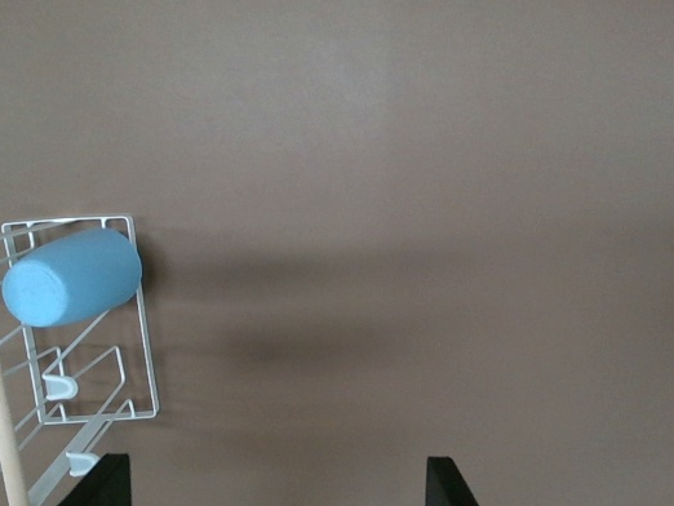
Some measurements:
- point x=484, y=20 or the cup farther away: point x=484, y=20
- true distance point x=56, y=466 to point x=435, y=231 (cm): 43.6
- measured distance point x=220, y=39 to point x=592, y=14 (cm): 36.0
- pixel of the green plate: Not in frame.
